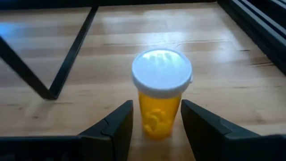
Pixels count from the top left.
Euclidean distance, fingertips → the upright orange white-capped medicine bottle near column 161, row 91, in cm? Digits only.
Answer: 4.9
